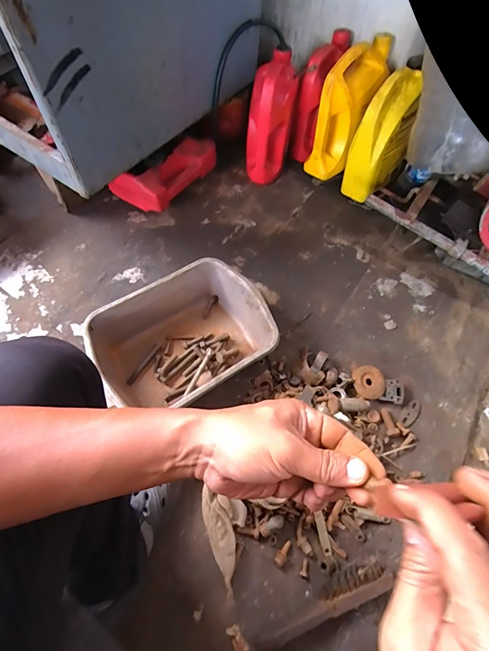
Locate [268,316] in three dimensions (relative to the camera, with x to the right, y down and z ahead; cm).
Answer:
(4.7, -1.9, 69.4)

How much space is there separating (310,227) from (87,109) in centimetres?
57.3

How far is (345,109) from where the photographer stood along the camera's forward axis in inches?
32.80

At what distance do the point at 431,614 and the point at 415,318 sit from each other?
2.446 ft

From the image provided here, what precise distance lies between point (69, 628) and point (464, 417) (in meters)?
0.741

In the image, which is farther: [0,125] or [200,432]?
[0,125]

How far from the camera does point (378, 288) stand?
86.0cm

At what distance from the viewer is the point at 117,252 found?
874 mm

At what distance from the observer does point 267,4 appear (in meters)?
0.871

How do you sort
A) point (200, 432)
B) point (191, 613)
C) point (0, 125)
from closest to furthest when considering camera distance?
point (200, 432) < point (191, 613) < point (0, 125)

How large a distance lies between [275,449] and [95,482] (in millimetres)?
127

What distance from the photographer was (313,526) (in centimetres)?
61.2

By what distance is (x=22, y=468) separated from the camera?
22.7 centimetres

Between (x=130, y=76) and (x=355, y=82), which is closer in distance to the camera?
(x=130, y=76)

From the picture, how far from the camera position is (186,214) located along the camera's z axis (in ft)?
3.144

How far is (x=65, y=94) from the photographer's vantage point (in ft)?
1.841

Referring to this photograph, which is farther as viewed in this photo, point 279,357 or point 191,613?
point 279,357

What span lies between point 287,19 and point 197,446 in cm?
106.8

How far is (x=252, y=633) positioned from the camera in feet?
1.775

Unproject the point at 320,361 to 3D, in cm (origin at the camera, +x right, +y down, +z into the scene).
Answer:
(16.2, 7.6, 73.6)

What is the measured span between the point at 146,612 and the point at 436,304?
0.852 metres

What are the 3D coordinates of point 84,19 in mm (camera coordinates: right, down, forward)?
(-234, -449, 507)

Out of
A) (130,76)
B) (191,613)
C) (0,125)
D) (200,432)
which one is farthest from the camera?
(0,125)
